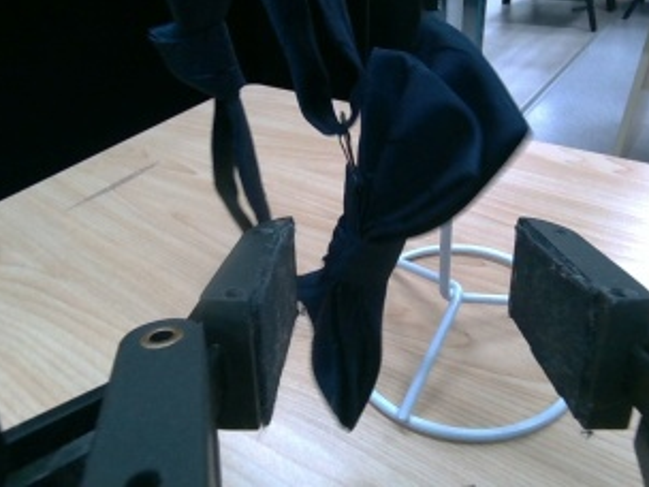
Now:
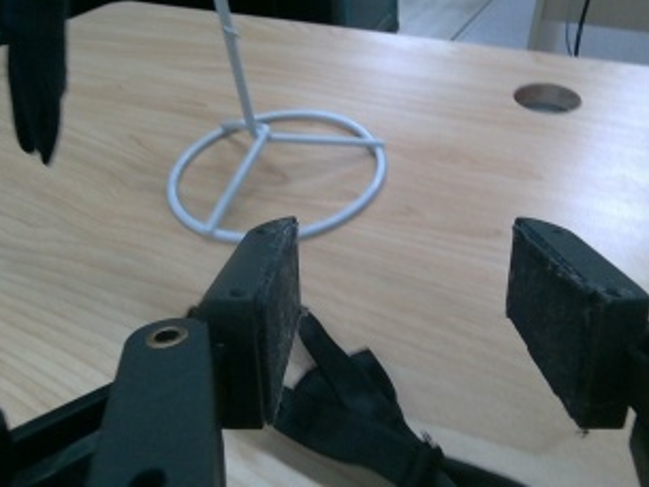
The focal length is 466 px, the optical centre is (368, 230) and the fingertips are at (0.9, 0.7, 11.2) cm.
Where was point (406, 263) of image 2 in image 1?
out of view
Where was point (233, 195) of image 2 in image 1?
[427, 371]
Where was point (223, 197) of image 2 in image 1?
[418, 373]
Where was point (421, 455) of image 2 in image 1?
out of view
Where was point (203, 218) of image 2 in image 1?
[396, 398]
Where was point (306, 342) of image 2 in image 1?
out of view
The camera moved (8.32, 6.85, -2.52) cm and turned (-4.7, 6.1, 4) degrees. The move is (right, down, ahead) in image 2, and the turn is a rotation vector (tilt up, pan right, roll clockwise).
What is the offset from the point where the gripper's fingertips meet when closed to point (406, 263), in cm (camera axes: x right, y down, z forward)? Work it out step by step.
In image 1: out of view, so can't triangulate
Depth ≈ 23.4 cm
Right of the camera = (x - centre x) · depth / focal length = (406 - 368) · 23.4 / 466 = 1.9 cm
Down from the camera = (y - centre y) · depth / focal length = (263 - 230) · 23.4 / 466 = 1.7 cm
Offset = (right, down, depth) - fingertips = (1.9, 1.7, 23.4) - (0.9, 0.7, 11.2) = (1.0, 1.0, 12.2) cm
Is that point where the fingertips would close? no
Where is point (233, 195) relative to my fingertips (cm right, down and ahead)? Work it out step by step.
In image 1: (427, 371)
Lens distortion: small
With the camera's turn undone = (427, 371) rotated by (4.7, -6.1, -4) degrees = (384, 327)
Parallax in x = 384 - 233 = 151 px
Pixels from centre = 384 - 368 = 16 px
Depth = (focal length · move right - pixels from centre · move ahead) / parallax = (466 · 8.32 - 16 · (-2.52)) / 151 = (3877.12 - (-40.32)) / 151 = 3917.44 / 151 = 25.9 cm
Right of the camera = (x - centre x) · depth / focal length = (233 - 368) · 25.9 / 466 = -7.5 cm
Down from the camera = (y - centre y) · depth / focal length = (195 - 230) · 25.9 / 466 = -1.9 cm
Offset = (right, down, depth) - fingertips = (-7.5, -1.9, 25.9) - (0.9, 0.7, 11.2) = (-8.4, -2.6, 14.7) cm
Is that point where the fingertips would close? no
